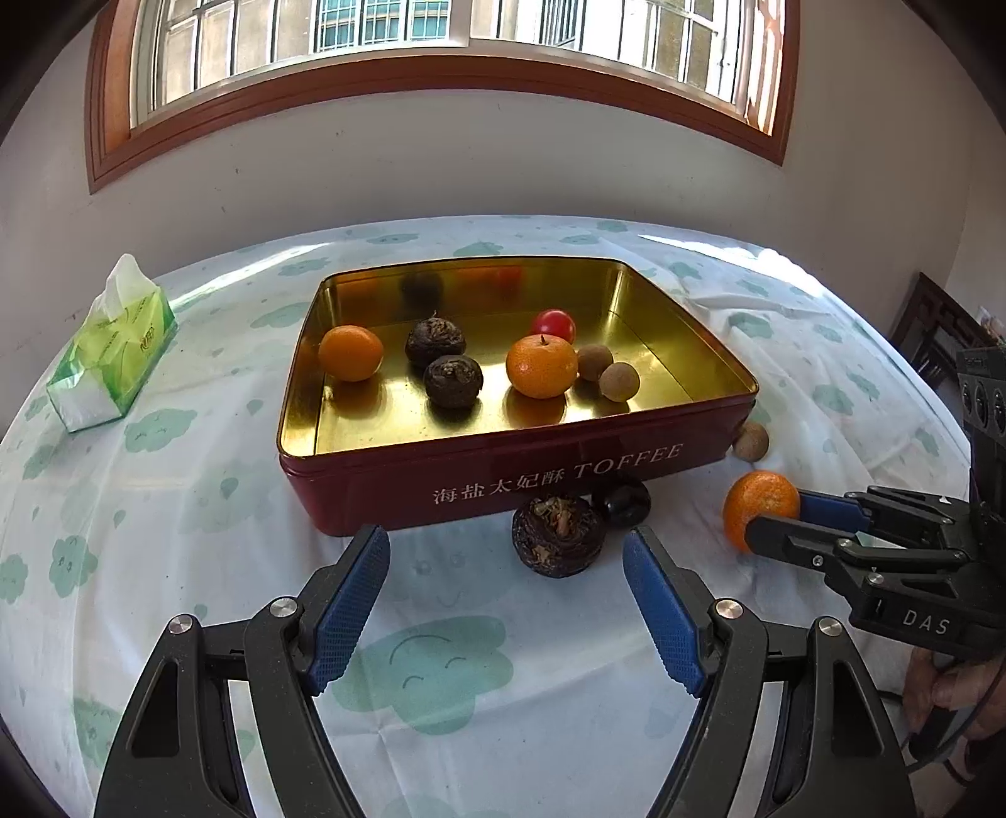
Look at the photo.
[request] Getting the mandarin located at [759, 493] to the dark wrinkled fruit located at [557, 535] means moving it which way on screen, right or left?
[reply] left
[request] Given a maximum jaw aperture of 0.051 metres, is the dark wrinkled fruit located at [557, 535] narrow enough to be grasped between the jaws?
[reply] yes
